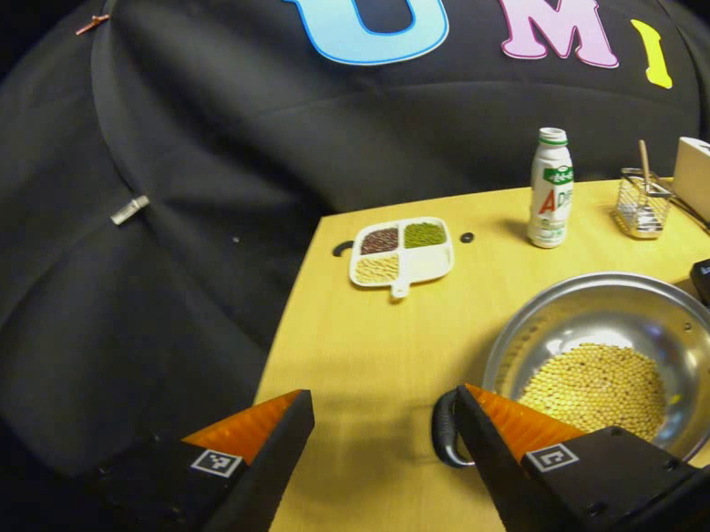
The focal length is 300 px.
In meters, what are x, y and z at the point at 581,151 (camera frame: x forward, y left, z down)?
(0.497, -0.547, -0.316)

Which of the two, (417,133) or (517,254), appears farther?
(417,133)

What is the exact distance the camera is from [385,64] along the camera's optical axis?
1.453 feet

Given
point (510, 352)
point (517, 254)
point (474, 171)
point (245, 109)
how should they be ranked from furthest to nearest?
point (474, 171) → point (245, 109) → point (517, 254) → point (510, 352)

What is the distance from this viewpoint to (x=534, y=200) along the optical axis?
36.8cm

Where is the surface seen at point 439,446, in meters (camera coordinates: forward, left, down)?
(0.167, -0.058, 0.150)

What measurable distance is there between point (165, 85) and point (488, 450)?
823 mm

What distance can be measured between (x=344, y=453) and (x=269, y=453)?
0.709 feet

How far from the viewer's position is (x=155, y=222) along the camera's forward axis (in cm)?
57.6

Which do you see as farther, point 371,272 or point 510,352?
point 371,272

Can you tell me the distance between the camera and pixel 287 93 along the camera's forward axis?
48.7 centimetres

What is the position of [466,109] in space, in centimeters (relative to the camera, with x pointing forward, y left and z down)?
(49.6, -22.7, -37.1)

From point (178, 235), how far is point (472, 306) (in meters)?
0.667

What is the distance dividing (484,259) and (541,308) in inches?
7.83

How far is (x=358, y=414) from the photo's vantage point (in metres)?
0.279

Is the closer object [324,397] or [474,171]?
[324,397]

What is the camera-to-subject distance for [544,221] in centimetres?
36.9

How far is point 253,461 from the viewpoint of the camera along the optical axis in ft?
0.239

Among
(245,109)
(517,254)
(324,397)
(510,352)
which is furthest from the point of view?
(245,109)

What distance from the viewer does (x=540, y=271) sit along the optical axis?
1.204ft

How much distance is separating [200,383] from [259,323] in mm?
282

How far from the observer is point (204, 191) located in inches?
24.11

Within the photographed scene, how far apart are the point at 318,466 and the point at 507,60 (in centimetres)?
81.8
